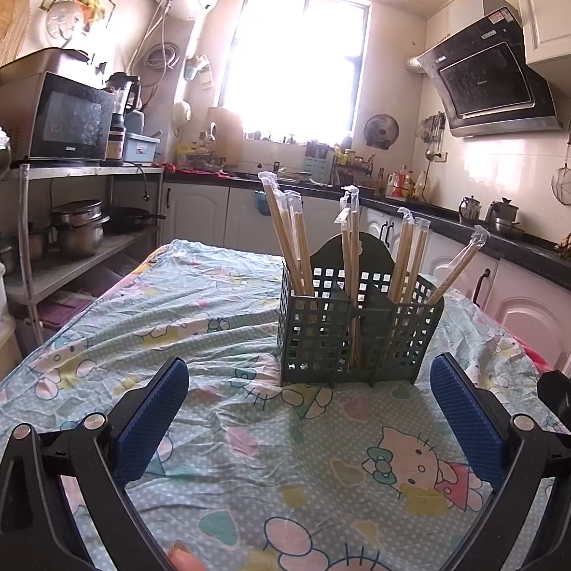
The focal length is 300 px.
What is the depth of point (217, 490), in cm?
17.1
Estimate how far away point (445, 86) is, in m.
1.41
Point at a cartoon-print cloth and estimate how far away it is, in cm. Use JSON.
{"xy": [349, 485], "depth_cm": 19.3}
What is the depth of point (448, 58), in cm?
117.5
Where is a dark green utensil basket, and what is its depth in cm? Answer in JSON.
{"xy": [395, 333], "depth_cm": 31.4}
